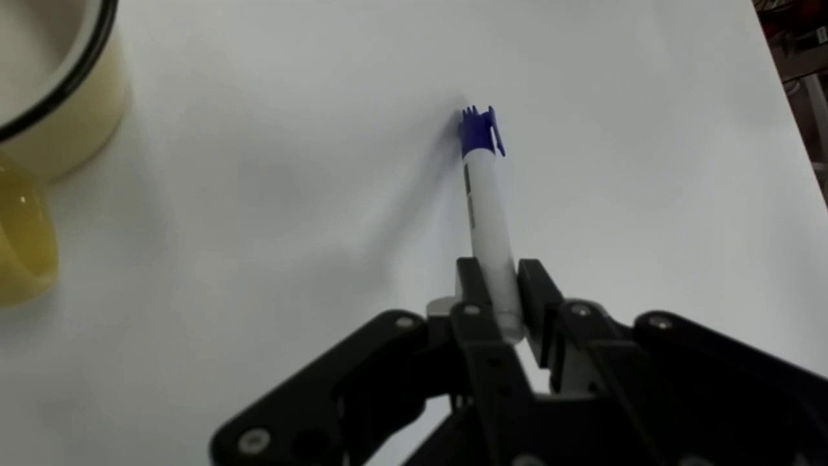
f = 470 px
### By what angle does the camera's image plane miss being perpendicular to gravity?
27°.

